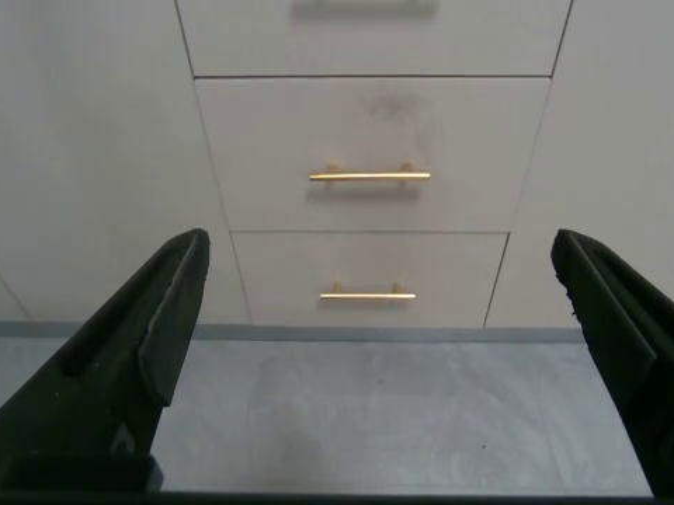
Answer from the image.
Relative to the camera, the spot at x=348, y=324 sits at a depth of 830mm.
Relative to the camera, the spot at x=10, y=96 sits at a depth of 531mm.
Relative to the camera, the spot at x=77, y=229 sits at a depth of 676mm.
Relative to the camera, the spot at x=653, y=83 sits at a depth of 481mm.
